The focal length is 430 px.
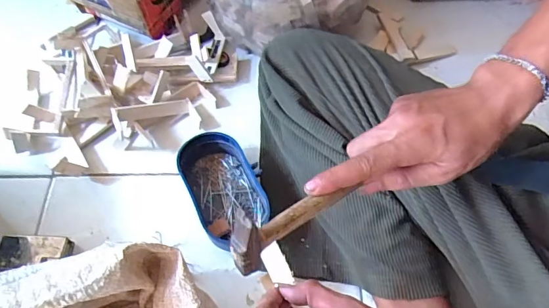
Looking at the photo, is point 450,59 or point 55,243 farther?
point 450,59

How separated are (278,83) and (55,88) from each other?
35.5 cm

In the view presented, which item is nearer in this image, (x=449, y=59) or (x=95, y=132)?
(x=95, y=132)

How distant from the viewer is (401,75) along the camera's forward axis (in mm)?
501

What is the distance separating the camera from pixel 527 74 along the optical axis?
1.120ft

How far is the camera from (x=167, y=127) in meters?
0.606

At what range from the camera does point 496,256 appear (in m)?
0.372

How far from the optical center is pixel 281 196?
1.871ft

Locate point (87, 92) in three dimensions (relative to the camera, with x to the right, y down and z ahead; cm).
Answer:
(-24.2, -8.0, 56.0)

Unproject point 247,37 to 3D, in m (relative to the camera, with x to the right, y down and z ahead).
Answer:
(-0.038, -0.164, 0.609)

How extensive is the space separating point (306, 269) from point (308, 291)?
0.136 metres

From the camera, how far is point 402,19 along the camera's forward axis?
2.305ft

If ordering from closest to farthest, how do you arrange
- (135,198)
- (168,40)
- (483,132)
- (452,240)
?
(483,132)
(452,240)
(135,198)
(168,40)

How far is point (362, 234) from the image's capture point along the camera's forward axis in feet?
1.520

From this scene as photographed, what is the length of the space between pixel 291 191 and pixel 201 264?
149 mm

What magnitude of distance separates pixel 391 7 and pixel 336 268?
447 mm

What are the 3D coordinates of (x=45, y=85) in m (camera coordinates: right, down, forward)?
(-0.336, -0.101, 0.634)

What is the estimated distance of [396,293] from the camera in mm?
445

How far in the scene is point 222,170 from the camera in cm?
57.1

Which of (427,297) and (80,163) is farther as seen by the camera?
(80,163)

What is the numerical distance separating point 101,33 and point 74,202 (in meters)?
0.265

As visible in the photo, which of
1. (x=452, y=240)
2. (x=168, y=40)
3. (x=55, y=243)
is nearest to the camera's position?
(x=452, y=240)

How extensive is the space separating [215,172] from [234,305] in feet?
0.561
